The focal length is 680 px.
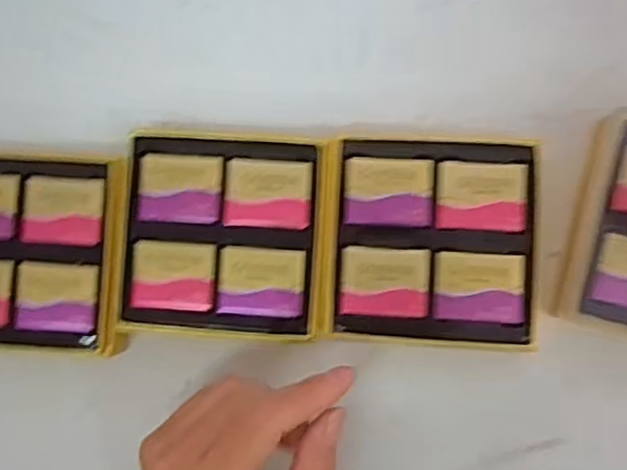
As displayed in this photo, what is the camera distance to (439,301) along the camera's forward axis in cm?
31.4

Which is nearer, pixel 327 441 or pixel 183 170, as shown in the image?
pixel 327 441

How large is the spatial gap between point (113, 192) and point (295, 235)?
90mm

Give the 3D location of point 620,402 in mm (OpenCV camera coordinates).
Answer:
(149, 81, 335)

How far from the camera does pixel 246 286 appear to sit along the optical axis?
32.3 cm

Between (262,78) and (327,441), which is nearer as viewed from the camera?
(327,441)

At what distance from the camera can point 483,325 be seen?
314 mm

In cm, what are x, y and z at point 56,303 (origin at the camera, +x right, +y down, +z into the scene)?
(-12.6, 3.4, 33.0)

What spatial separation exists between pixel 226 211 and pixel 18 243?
10.4cm

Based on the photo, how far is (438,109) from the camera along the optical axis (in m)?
0.346

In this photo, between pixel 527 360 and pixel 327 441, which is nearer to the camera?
pixel 327 441

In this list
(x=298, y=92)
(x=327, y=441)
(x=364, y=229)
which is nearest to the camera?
(x=327, y=441)

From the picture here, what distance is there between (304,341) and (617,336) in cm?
14.6

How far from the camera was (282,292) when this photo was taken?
0.322 metres

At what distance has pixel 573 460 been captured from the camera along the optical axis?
1.092ft

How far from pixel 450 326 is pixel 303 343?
0.225ft

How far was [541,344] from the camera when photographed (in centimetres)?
33.0

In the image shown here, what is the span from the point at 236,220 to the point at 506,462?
0.574 ft

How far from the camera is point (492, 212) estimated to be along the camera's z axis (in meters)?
0.316

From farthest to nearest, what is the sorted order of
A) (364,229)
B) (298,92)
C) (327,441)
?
(298,92), (364,229), (327,441)

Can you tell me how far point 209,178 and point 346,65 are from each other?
0.319 feet

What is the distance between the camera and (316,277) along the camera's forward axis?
31.9 centimetres

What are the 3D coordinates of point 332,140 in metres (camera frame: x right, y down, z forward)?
(0.009, -0.045, 0.321)
